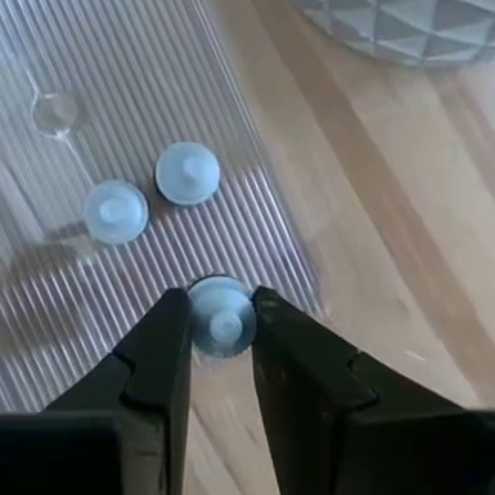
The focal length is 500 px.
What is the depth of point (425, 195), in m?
0.18
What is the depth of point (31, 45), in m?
0.17
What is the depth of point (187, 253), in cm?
17.4
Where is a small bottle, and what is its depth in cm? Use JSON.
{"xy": [115, 207], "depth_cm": 15.9}
